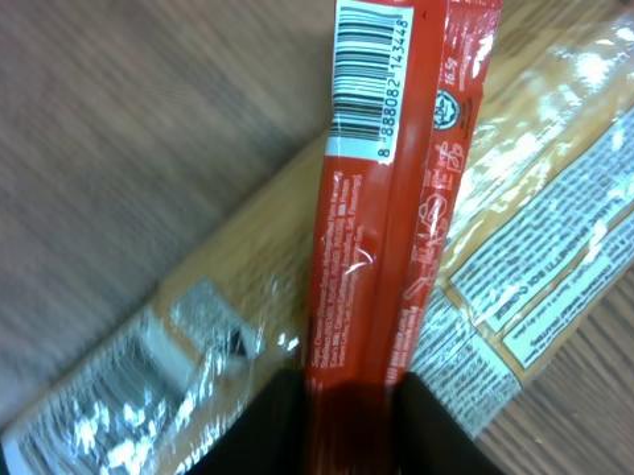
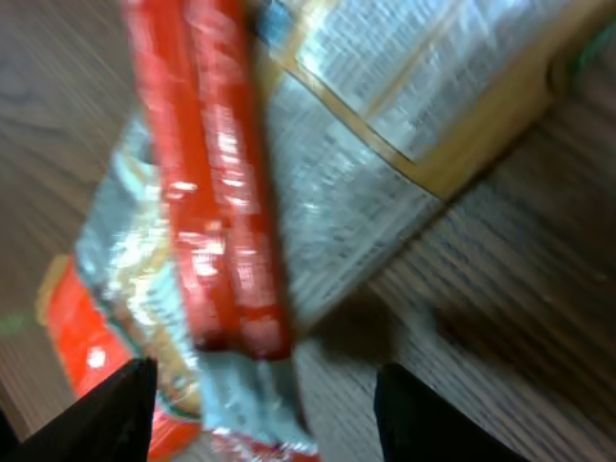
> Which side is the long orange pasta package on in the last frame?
left
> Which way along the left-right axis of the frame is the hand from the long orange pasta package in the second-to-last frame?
left
